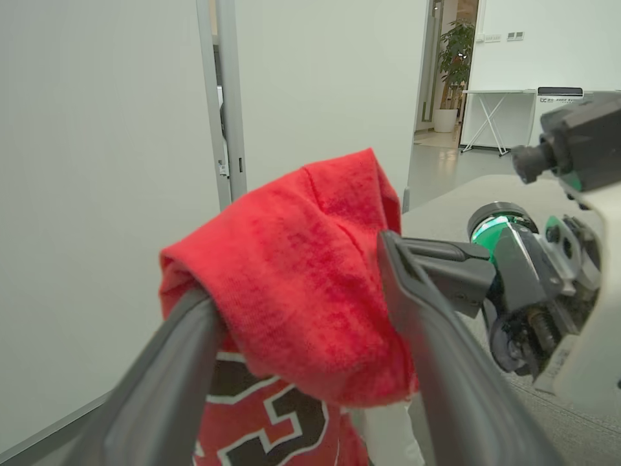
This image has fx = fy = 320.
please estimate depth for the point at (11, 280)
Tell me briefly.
The depth is 46.8 cm.

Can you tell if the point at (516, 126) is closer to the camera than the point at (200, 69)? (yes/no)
No

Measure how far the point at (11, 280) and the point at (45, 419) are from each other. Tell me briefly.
27.9 cm

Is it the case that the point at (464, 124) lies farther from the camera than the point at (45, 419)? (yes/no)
Yes

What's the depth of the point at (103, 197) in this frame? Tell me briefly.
The camera is 54.3 cm from the point at (103, 197).

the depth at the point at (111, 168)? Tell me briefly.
Around 54.1 cm.

